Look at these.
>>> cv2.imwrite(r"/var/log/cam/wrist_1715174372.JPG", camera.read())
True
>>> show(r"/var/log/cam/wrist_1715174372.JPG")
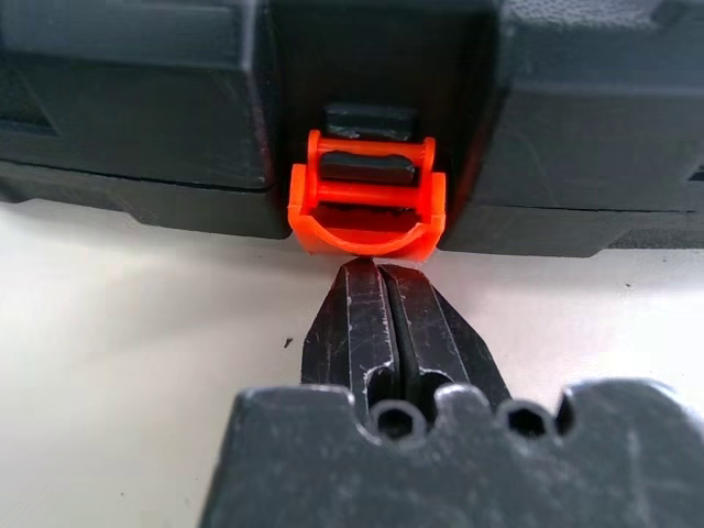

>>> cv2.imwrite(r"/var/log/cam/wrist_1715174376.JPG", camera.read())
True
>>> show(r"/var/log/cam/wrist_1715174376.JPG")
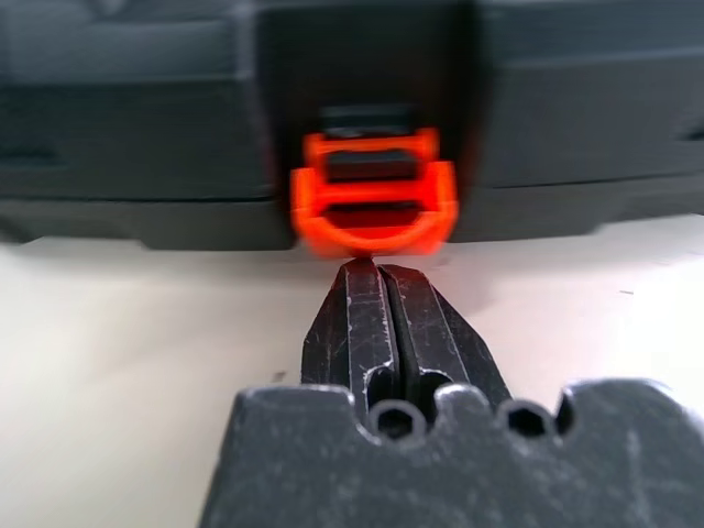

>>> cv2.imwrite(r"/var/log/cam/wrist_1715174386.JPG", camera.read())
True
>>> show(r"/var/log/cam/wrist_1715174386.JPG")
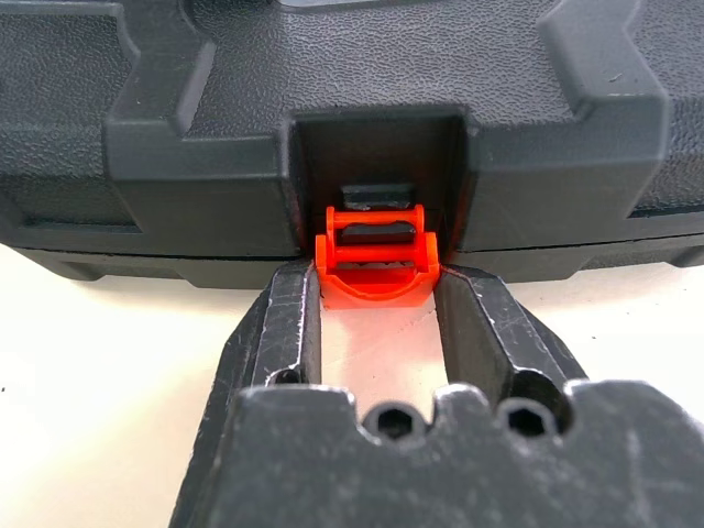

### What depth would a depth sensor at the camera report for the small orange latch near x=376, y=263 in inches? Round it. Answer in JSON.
{"result_in": 4}

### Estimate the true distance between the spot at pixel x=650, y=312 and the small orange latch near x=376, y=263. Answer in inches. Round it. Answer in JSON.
{"result_in": 4}

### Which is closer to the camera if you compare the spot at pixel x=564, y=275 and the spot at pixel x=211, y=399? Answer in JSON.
{"result": "spot at pixel x=211, y=399"}

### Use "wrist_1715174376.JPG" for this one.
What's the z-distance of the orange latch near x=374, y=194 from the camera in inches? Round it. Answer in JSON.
{"result_in": 3}

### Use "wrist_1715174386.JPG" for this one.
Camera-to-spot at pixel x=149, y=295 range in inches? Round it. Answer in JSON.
{"result_in": 6}

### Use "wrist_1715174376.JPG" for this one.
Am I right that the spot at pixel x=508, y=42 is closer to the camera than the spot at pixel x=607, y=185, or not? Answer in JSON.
{"result": true}

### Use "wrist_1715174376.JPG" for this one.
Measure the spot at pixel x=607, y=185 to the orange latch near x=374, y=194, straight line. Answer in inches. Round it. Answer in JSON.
{"result_in": 2}

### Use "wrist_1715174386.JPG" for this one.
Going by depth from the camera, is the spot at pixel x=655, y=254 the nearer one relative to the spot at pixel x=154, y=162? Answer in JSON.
{"result": false}

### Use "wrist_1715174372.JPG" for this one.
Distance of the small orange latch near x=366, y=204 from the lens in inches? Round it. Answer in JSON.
{"result_in": 3}

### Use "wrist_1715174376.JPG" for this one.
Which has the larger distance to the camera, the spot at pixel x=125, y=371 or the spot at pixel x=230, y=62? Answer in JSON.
{"result": "spot at pixel x=125, y=371"}

